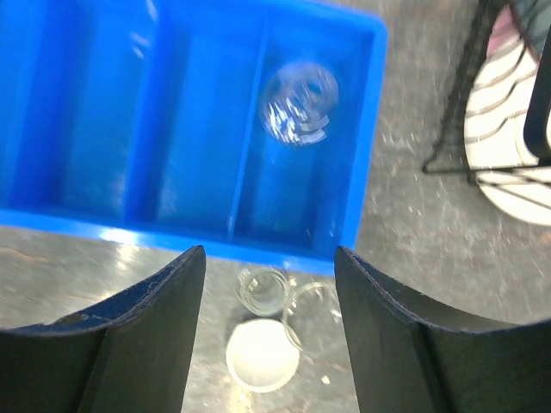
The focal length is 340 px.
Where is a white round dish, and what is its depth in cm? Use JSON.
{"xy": [263, 359], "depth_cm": 31.0}
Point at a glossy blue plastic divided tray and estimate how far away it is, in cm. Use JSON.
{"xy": [134, 142], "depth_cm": 25.0}
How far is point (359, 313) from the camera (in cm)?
10.8
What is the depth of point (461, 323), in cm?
6.6
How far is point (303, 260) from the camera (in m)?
0.244
